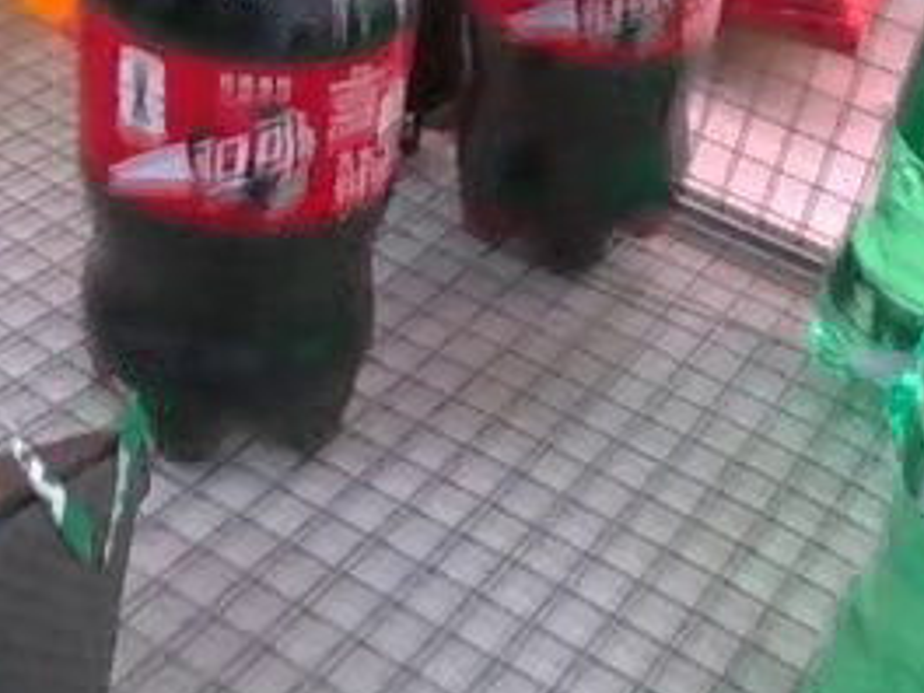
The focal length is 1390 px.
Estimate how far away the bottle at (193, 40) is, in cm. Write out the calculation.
Real size ≈ 6.3 cm
Opposite edges: (78, 40), (407, 40)
Apparent size = 407 - 78 = 329 px
Depth = focal length × real size / apparent size = 1390 × 6.3 / 329 = 26.6 cm
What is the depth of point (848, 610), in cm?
25.4
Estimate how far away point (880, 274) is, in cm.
33.7
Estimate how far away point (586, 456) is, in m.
0.33
